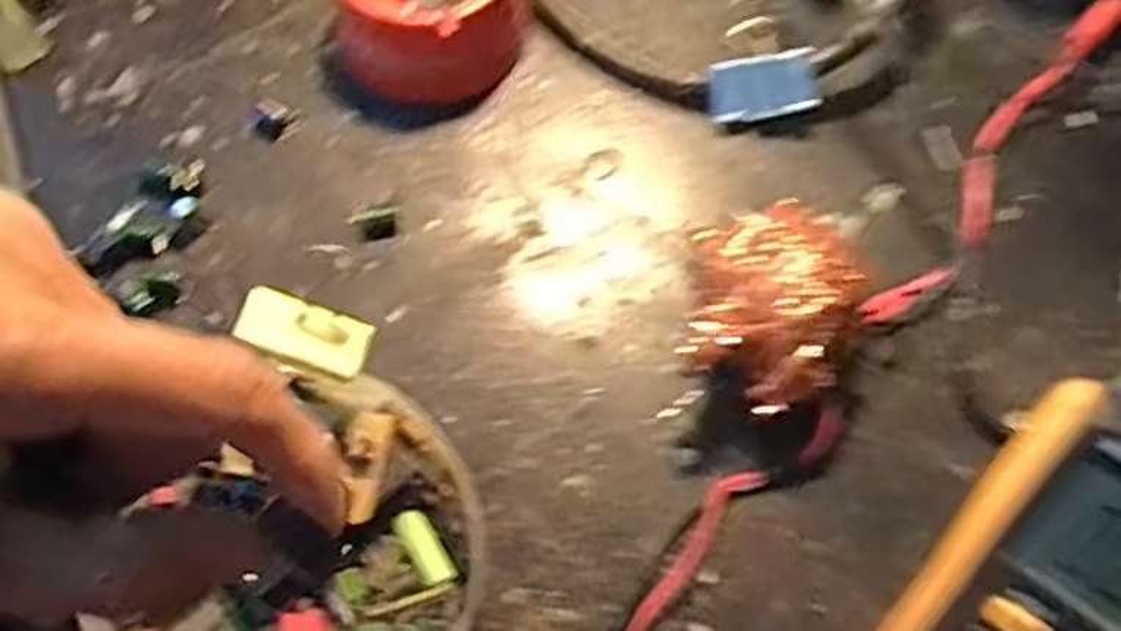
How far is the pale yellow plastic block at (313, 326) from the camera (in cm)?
34.1
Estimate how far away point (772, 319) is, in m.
0.355
